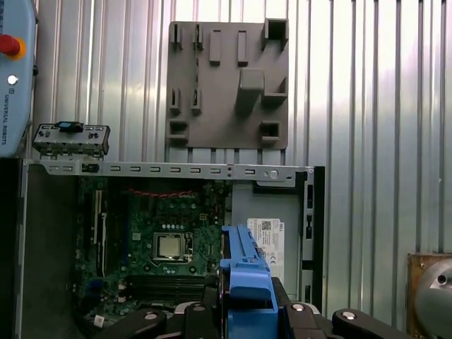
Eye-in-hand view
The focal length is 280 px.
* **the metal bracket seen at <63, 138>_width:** 4.3 centimetres
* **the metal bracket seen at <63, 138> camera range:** 34.5 centimetres
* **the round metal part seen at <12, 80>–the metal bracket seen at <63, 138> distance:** 19.5 centimetres
